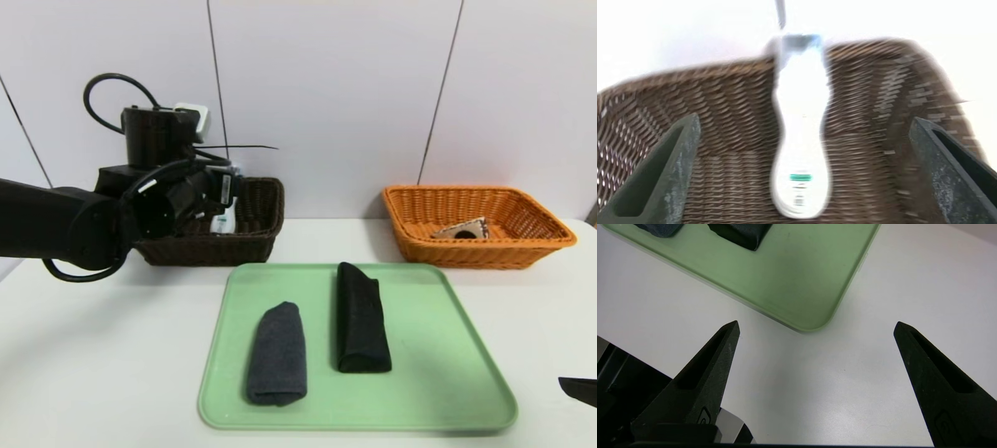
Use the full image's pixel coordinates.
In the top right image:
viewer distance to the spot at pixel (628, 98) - 10.5 in.
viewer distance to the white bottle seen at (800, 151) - 9.3 in.
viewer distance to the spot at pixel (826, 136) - 12.8 in.
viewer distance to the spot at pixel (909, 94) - 10.3 in.
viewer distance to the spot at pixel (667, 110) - 11.2 in.
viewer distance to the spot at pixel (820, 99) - 9.1 in.
